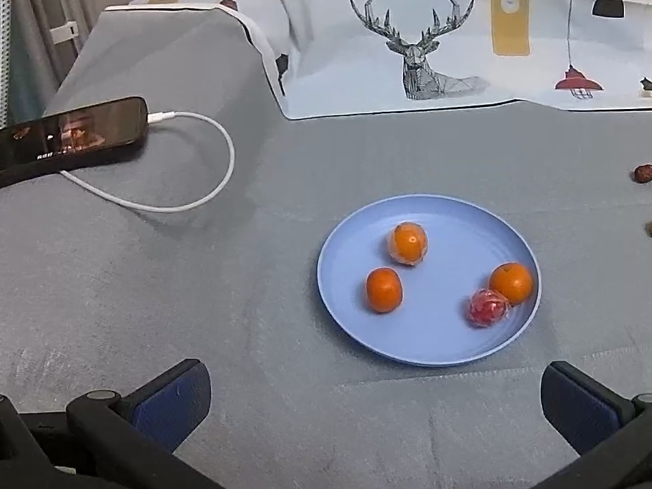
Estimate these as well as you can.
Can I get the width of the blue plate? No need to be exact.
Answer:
Around 20 centimetres.
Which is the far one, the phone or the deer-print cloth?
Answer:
The deer-print cloth.
